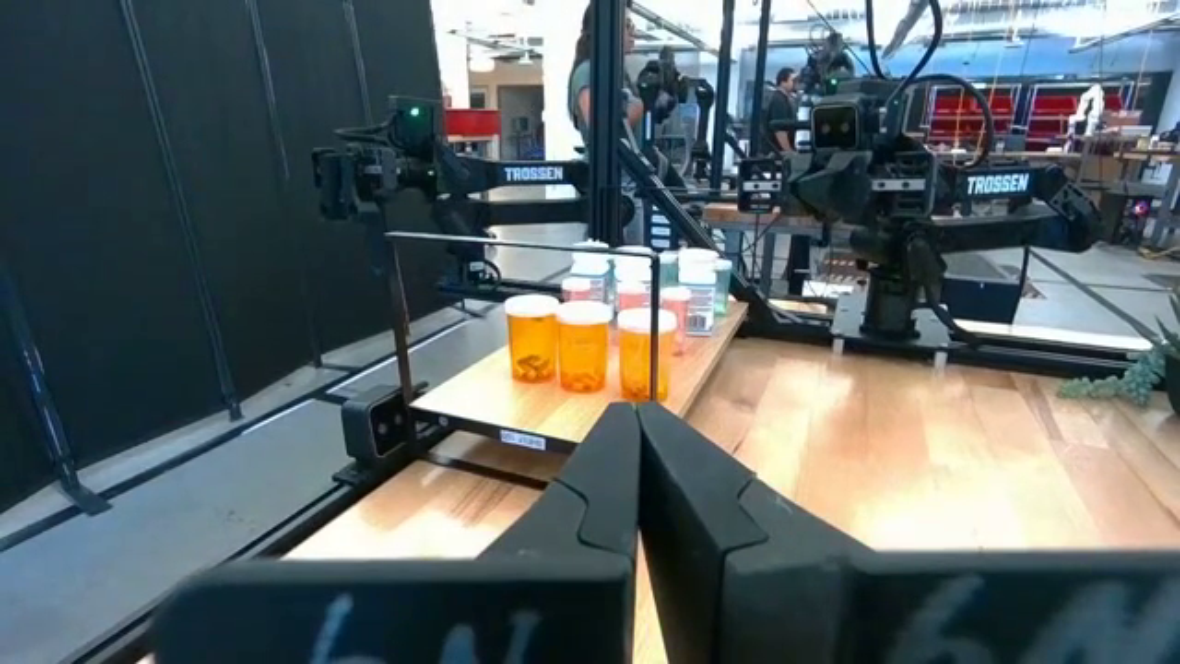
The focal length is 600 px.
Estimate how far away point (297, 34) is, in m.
2.39
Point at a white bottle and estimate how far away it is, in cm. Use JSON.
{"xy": [697, 275], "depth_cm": 61.1}
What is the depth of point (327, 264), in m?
2.75
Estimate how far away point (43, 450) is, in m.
1.87
